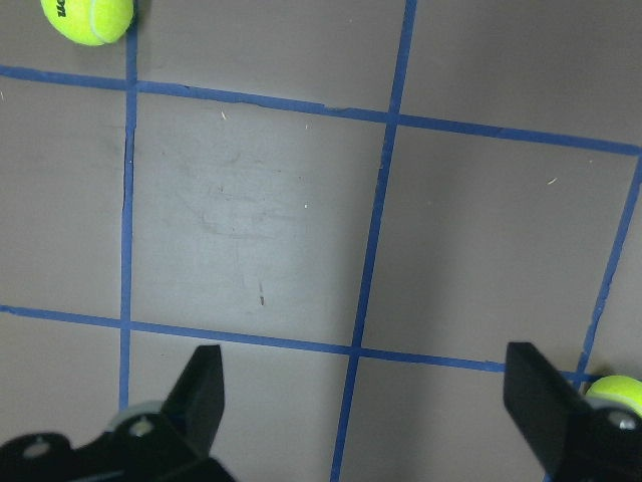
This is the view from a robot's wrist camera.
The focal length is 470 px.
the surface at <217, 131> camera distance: 434 mm.
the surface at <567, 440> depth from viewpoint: 105 mm.
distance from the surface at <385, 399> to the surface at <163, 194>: 313 mm.
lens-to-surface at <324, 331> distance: 486 mm.
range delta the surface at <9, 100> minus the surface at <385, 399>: -79 mm.
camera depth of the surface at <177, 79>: 423 mm.
